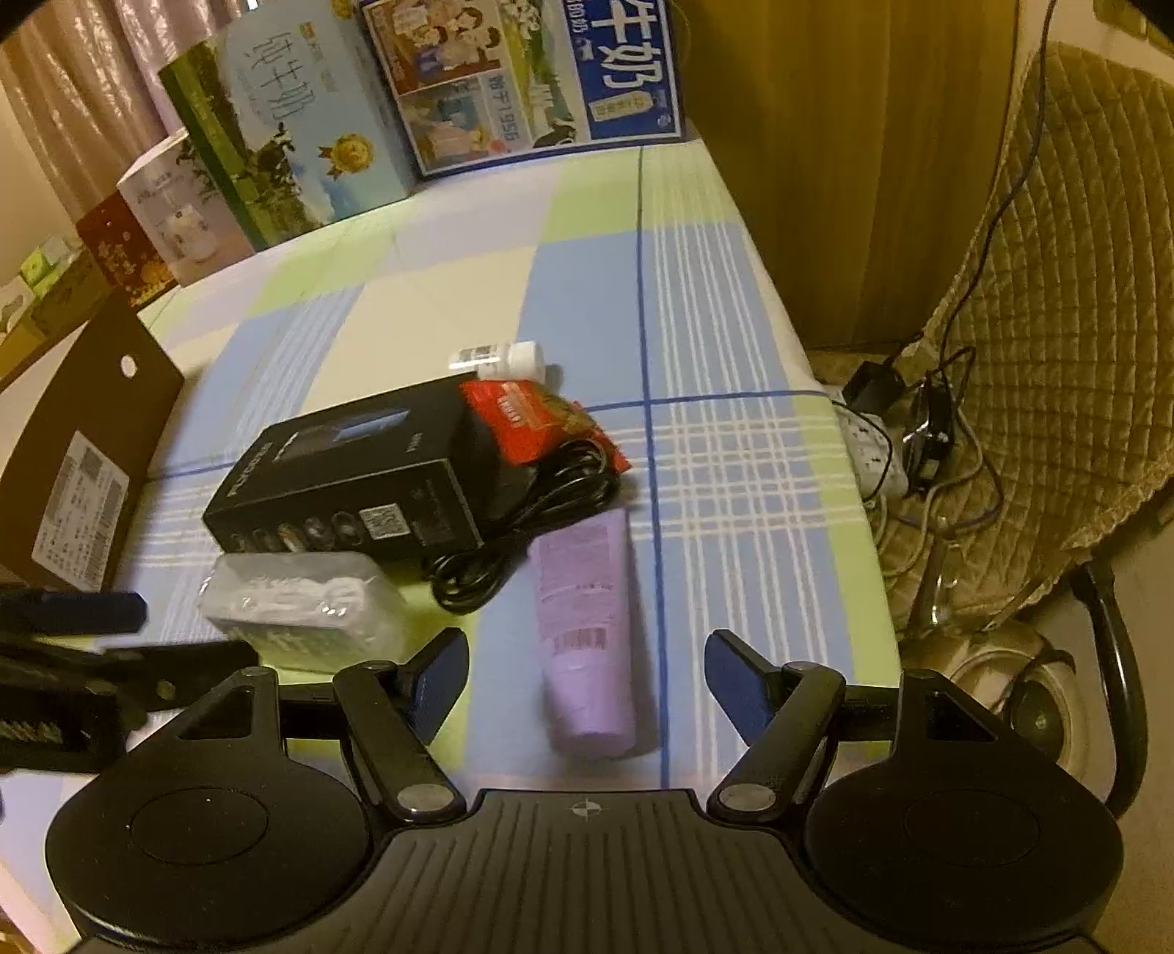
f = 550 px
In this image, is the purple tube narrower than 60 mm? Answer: yes
